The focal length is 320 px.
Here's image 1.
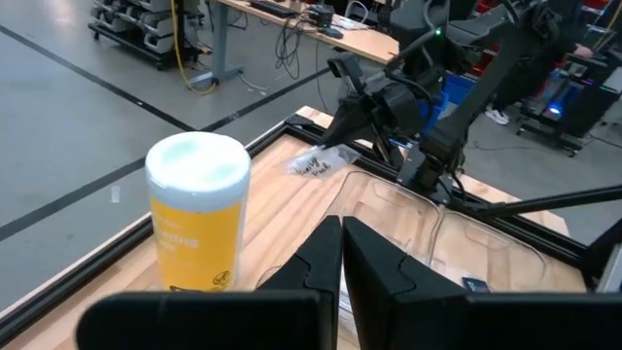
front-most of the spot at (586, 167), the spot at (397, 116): the spot at (397, 116)
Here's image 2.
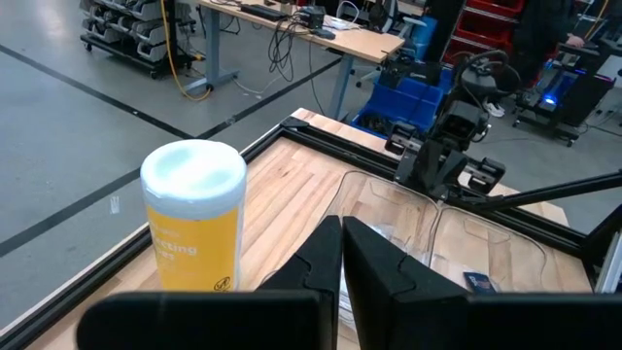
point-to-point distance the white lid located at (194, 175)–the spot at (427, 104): 2.42 m
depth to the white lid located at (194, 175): 0.32 m
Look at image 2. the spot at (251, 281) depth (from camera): 0.48 m
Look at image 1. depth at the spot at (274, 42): 4.10 m
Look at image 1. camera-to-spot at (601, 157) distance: 3.56 m
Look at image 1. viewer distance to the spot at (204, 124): 2.30 m
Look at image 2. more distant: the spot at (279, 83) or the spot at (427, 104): the spot at (279, 83)
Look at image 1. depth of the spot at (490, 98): 0.63 m
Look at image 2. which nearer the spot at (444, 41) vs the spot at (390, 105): the spot at (390, 105)
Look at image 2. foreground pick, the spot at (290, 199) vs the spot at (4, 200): the spot at (290, 199)
